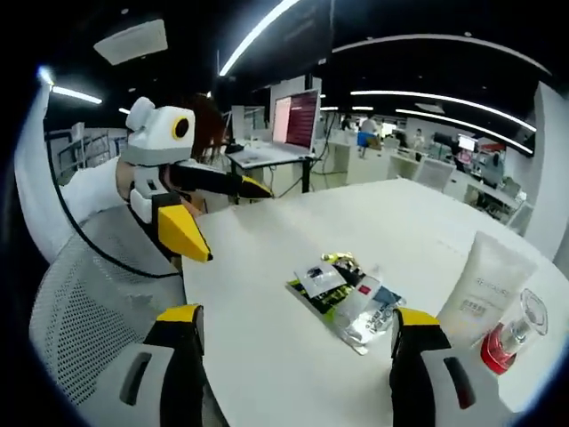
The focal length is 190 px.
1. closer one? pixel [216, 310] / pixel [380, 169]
pixel [216, 310]
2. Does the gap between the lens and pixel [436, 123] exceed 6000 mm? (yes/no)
no
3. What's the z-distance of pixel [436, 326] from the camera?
66 mm
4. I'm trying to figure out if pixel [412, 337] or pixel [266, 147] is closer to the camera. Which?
pixel [412, 337]
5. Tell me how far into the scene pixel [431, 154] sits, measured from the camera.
3629 mm
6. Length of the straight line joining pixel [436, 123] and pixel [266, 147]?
5388 mm
